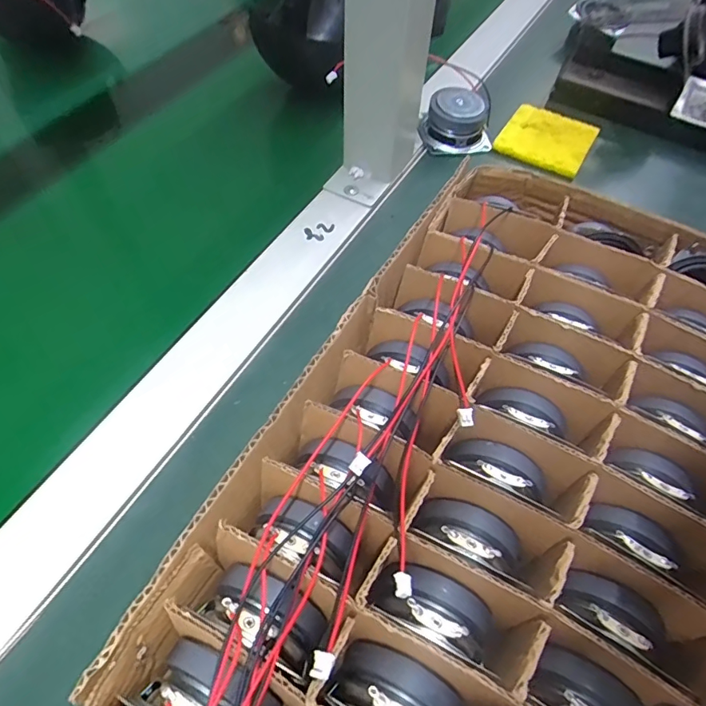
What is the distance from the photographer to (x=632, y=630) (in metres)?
0.164

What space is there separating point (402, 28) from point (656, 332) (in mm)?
210

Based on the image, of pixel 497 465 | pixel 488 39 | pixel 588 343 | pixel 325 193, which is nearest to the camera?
pixel 497 465

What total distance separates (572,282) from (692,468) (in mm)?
96

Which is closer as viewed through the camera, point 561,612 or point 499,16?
point 561,612

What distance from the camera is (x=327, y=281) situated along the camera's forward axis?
0.979 ft

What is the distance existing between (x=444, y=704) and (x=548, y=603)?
47mm

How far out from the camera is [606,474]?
187 millimetres

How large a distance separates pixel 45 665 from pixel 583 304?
285 millimetres

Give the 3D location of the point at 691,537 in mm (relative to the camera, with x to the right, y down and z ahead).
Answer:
(128, 70, 182)

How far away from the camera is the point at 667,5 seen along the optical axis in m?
0.370

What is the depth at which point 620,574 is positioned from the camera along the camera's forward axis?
174mm

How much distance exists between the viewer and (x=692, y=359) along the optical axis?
227mm

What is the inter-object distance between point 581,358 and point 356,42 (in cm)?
22.1

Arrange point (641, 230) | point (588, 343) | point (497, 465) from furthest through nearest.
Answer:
point (641, 230) > point (588, 343) > point (497, 465)

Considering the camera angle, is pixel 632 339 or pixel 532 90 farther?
pixel 532 90

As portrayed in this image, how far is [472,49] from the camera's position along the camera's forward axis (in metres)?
0.515

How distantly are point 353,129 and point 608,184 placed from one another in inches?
8.33

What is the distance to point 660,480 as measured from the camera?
7.60 inches

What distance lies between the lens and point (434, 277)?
231 mm

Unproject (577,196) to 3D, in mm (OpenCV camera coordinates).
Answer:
(130, -91, 279)

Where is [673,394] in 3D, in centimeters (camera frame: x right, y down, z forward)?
(14.3, 1.9, 21.5)

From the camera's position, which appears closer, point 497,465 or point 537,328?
point 497,465
